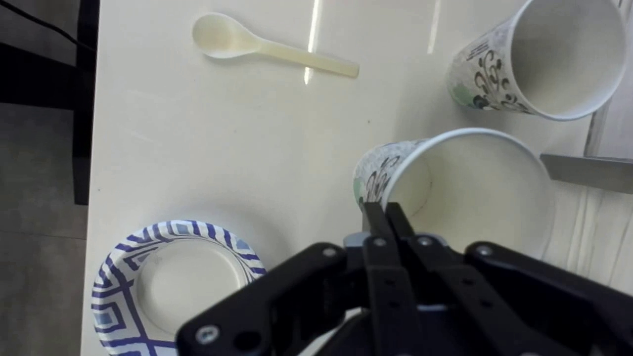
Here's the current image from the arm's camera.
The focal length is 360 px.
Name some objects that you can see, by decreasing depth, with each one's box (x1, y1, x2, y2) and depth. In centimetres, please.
- blue patterned paper bowl: [91, 220, 266, 356]; 34.1 cm
- white plastic spoon: [192, 13, 359, 78]; 31.2 cm

